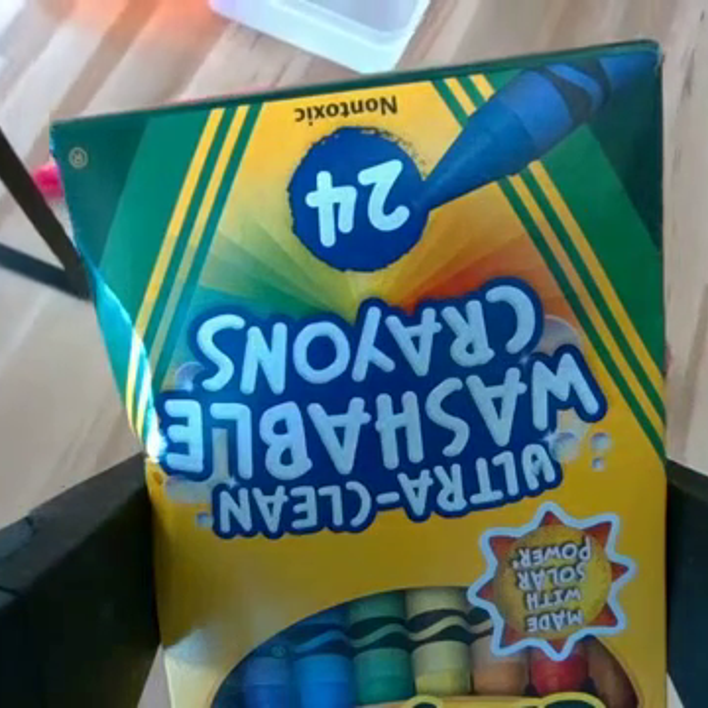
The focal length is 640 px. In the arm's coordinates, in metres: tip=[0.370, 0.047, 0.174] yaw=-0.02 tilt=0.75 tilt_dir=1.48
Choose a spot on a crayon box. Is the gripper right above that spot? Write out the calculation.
Crayon box: pixel (372, 242)
Spot straight below the gripper: (411, 471)
Offset right in the picture ≈ -0.010 m
Offset up in the picture ≈ 0.017 m
Picture right, in the arm's axes = (cos(yaw), sin(yaw)) = (cos(-0.02), sin(-0.02)) = (1.000, -0.020)
Picture up, in the arm's axes = (-sin(yaw), cos(yaw)) = (0.020, 1.000)
Move = offset right × picture right + offset up × picture up = -0.010 × (1.000, -0.020) + 0.017 × (0.020, 1.000) = (-0.010, 0.017) m
New position = tip + move = (0.370, 0.047) + (-0.010, 0.017) = (0.360, 0.064) m
Distance to move = √((-0.010)² + 0.017²) = 0.01972 m
Lined up (within 0.02 m)? 0.01972 < 0.02, so yes
